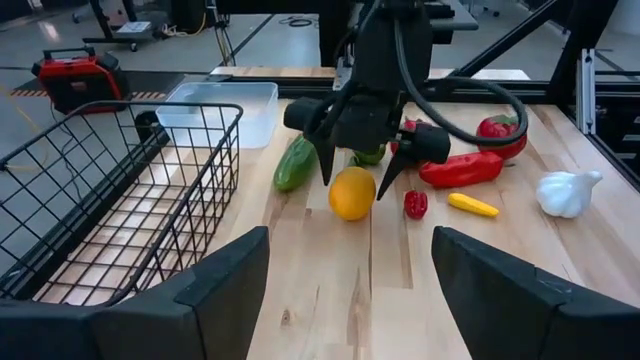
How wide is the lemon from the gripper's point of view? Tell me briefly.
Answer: 0.058 meters or so.
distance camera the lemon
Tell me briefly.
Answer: Approximately 0.390 meters.
